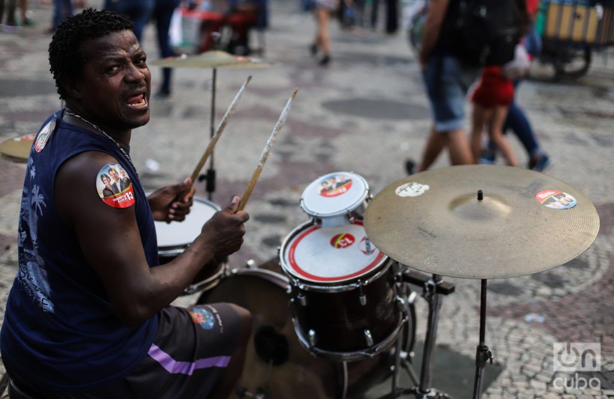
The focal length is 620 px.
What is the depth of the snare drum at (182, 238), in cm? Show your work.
Edge pixels: (195, 195), (194, 294)
Actual size: about 38.8 cm
Size in pixels = sqrt((195 - 194)^2 + (294 - 195)^2) = 99 px
Distance = focal length * actual size / size in pixels = 620 * 38.8 / 99 = 243.0 cm
